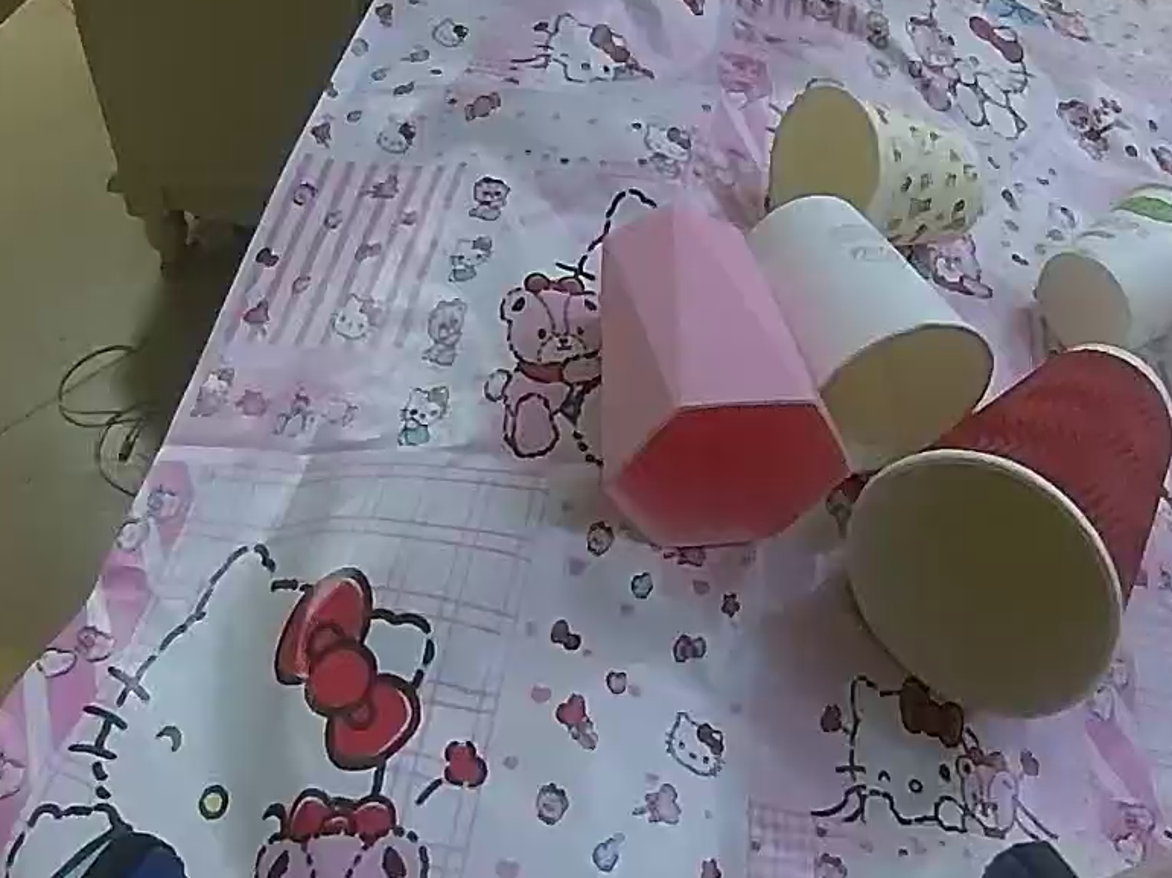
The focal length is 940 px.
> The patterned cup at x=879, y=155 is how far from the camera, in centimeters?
31.5 cm
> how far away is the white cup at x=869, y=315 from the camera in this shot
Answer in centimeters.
27.0 cm
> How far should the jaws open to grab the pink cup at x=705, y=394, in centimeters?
5.8 cm
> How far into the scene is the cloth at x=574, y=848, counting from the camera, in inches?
8.7 in
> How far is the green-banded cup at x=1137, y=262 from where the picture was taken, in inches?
13.0 in
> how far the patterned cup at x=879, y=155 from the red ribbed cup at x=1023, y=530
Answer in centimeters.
17.2 cm
